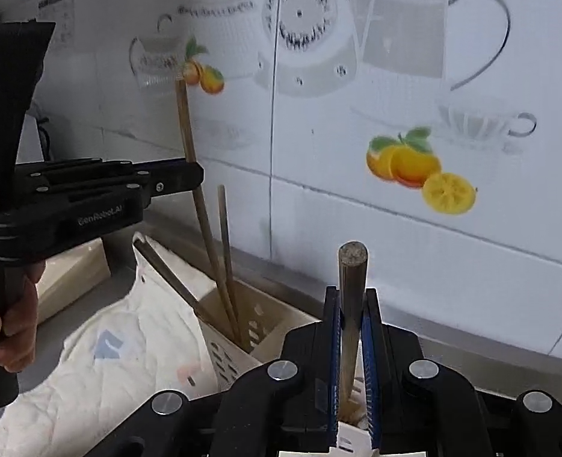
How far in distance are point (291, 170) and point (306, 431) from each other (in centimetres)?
30.8

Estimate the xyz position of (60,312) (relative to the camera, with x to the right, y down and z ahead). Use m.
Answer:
(-0.356, 0.135, 0.505)

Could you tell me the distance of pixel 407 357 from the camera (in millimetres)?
87

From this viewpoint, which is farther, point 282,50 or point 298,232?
point 298,232

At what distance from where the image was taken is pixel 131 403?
380mm

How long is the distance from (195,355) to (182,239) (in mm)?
148

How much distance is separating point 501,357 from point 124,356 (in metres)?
0.439

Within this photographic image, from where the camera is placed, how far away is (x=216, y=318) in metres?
0.345

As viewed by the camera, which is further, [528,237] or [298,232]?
[298,232]

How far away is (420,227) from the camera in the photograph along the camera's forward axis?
31.1 centimetres

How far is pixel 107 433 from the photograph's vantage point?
1.124ft

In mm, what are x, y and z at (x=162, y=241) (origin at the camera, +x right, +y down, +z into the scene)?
(-164, 19, 491)

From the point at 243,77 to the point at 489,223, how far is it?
0.866ft

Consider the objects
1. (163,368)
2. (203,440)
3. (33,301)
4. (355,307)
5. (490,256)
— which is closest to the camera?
(203,440)

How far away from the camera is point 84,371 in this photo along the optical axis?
40.6 cm

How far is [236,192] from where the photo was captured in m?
0.417

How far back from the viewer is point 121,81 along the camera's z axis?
448 mm
